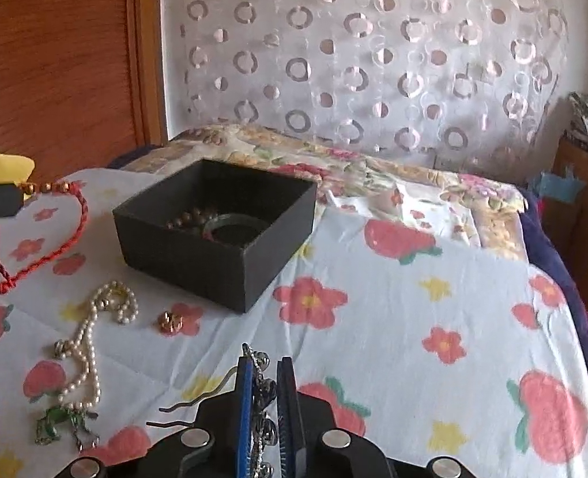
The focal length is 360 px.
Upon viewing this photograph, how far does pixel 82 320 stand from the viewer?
232 millimetres

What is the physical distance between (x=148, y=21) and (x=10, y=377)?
7.503 ft

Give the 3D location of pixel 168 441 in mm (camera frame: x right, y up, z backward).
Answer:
(-29, -47, -69)

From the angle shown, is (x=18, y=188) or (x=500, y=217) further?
(x=500, y=217)

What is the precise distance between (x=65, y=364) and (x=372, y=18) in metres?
2.037

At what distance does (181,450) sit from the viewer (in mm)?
66

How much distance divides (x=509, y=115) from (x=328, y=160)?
3.985 feet

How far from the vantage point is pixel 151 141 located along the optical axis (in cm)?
137.5

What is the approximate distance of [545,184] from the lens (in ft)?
4.567

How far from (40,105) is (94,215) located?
0.758 metres

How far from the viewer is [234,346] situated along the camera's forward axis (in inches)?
8.89

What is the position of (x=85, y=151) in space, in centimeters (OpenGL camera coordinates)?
(-69.1, 31.7, -102.9)

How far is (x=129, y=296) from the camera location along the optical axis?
253 millimetres

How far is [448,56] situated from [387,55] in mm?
342

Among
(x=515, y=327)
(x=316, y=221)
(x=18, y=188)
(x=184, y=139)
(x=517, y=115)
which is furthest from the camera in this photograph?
(x=517, y=115)

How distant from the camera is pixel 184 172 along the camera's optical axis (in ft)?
1.088

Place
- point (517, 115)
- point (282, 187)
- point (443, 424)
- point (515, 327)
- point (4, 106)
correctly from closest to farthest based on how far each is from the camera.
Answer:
point (443, 424) < point (515, 327) < point (282, 187) < point (4, 106) < point (517, 115)

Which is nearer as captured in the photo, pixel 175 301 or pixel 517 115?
pixel 175 301

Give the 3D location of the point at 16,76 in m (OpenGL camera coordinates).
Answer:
(-0.735, 0.480, -0.675)

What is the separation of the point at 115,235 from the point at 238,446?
31.6 cm

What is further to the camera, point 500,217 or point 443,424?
point 500,217

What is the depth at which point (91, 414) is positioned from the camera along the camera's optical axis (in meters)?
0.169

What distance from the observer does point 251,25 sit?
1828mm
